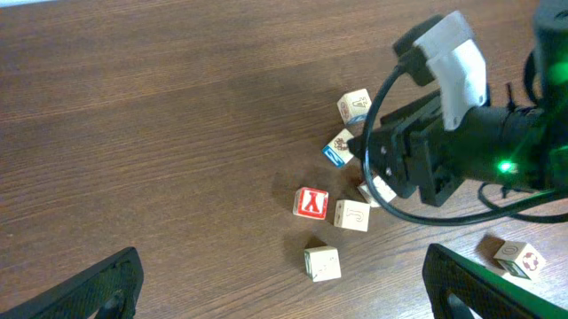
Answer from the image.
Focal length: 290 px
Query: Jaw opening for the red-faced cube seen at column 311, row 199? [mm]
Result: I'd estimate 35 millimetres.
